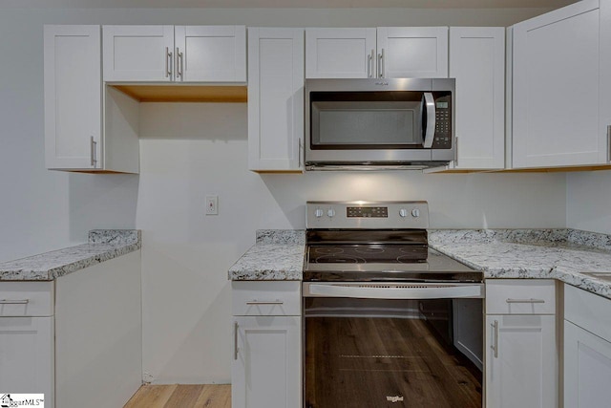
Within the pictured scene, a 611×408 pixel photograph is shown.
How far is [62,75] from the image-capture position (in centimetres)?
179

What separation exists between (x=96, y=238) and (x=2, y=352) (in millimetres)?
860

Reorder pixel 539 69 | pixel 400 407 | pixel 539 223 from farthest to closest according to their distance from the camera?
pixel 539 223
pixel 539 69
pixel 400 407

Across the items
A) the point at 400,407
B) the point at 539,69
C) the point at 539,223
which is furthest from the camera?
the point at 539,223

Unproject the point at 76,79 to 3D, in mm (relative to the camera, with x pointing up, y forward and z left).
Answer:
(621, 1794, 1144)

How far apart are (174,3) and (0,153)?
1383mm

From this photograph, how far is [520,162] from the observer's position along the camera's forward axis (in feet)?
5.81

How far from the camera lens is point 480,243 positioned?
6.88 ft

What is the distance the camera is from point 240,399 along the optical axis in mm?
1440

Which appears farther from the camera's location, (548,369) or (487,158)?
(487,158)

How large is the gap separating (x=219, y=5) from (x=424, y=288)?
191 centimetres

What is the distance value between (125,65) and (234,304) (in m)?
1.30

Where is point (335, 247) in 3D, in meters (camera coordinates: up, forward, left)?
(-0.25, 2.03, -0.17)

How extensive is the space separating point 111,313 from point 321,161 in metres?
1.34

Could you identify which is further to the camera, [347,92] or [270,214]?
[270,214]

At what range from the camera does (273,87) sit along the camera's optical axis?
1804 millimetres

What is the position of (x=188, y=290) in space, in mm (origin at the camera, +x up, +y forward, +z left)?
(-532, 2195, 716)

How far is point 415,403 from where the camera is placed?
1.41 meters

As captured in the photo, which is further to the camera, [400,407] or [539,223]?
[539,223]

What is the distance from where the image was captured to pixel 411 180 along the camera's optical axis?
214 centimetres

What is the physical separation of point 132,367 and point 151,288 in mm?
450

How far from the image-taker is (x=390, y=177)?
2.14 metres

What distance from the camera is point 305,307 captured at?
1.45 meters
